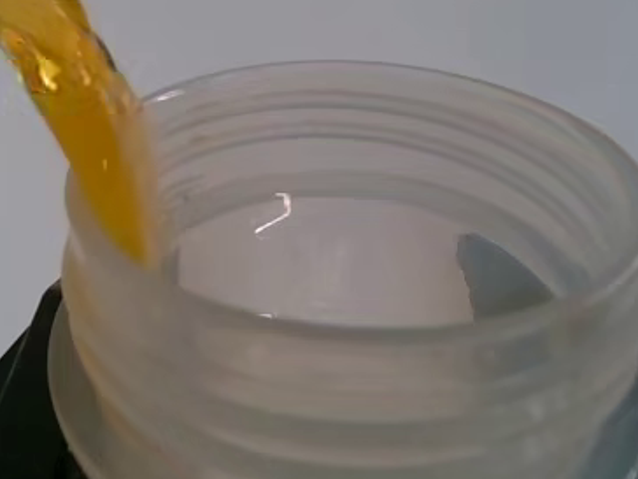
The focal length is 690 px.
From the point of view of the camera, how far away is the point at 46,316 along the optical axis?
0.071m

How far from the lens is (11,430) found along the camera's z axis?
64 millimetres

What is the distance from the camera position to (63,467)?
0.063 meters

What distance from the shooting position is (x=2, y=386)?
67 millimetres

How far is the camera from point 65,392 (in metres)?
0.069
